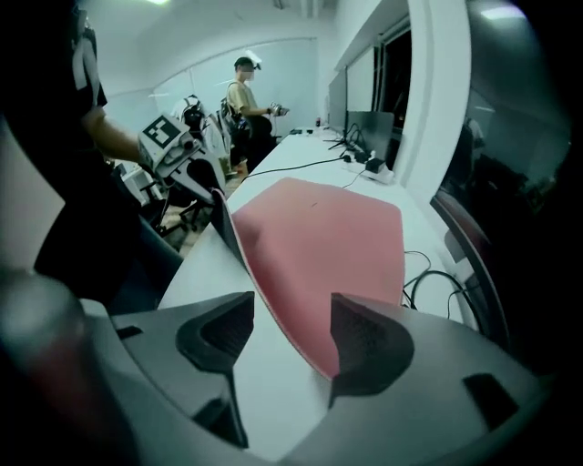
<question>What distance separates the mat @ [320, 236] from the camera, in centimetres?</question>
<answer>28.0 centimetres, roughly.</answer>
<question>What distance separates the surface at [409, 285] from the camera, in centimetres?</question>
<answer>18.6 centimetres, roughly.</answer>
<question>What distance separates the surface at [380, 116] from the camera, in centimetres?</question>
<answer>46.5 centimetres, roughly.</answer>
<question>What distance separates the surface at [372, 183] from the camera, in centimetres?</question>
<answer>44.8 centimetres, roughly.</answer>
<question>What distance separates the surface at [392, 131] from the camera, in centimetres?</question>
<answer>41.6 centimetres, roughly.</answer>
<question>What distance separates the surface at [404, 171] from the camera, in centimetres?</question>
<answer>46.7 centimetres, roughly.</answer>
